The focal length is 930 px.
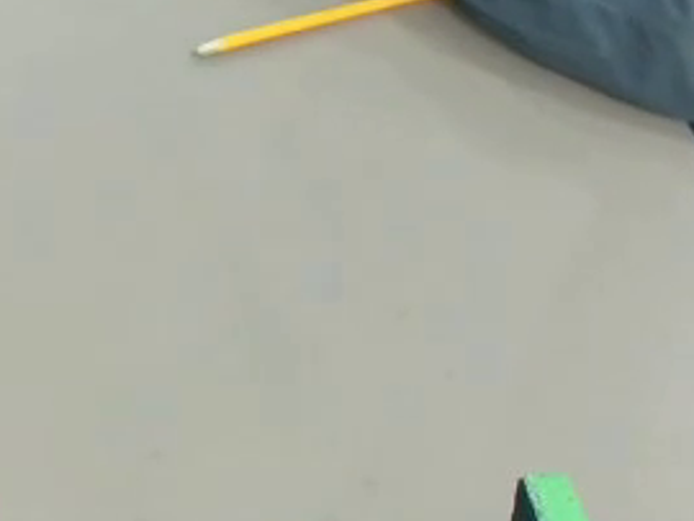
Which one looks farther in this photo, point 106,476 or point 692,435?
point 692,435

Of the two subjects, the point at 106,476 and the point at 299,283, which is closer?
the point at 106,476

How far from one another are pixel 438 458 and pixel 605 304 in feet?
0.421

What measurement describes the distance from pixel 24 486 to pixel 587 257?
0.313 m

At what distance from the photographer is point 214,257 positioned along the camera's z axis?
46.1 cm

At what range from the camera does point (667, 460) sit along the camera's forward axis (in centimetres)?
46.3

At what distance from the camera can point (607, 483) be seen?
0.454m

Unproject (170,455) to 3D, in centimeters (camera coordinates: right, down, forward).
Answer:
(-8.1, 9.1, 42.0)

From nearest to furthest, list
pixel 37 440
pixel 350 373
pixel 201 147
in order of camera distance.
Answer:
pixel 37 440, pixel 350 373, pixel 201 147

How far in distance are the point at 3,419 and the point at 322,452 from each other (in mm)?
151

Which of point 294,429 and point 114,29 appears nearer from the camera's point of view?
point 294,429

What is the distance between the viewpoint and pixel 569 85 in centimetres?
54.1

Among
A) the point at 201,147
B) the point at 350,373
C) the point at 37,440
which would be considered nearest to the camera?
the point at 37,440

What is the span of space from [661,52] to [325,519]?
1.003ft

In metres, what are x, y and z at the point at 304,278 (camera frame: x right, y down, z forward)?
(-0.021, 0.009, 0.465)

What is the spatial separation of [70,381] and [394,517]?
16.6 cm

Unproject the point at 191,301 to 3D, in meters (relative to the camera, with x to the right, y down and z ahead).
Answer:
(-0.076, 0.020, 0.450)

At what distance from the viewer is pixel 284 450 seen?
0.431 m

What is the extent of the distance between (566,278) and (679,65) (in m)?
0.135

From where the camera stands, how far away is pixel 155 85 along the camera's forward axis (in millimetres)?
491

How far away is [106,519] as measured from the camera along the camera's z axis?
1.322ft

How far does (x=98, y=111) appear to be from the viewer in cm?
47.9

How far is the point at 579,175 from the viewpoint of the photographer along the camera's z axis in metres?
0.518
